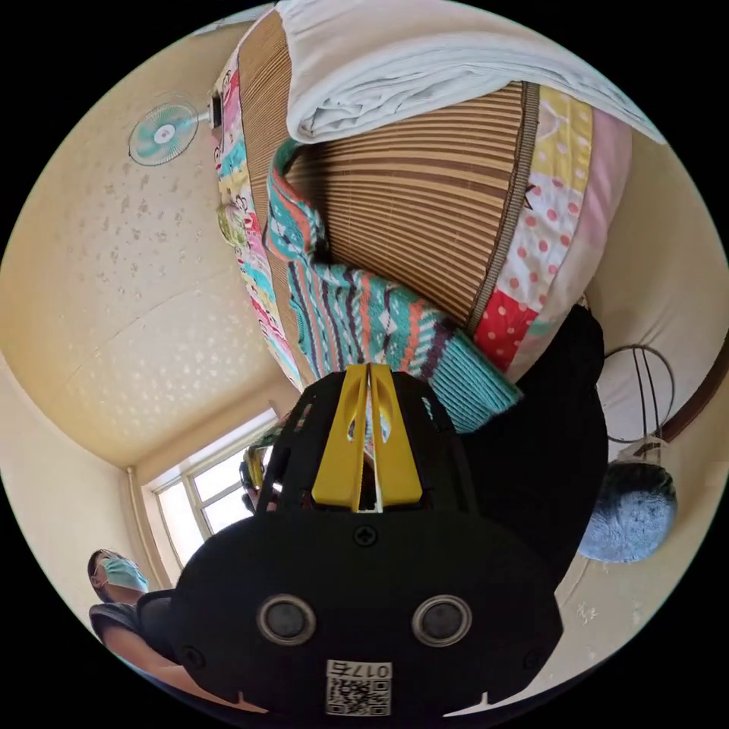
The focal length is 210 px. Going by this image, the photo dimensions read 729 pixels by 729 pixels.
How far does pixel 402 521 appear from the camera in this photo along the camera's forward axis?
47mm

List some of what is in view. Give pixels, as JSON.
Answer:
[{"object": "folded white garment", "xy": [425, 61]}, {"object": "person", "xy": [114, 585]}, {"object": "patterned sweater", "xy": [357, 311]}]
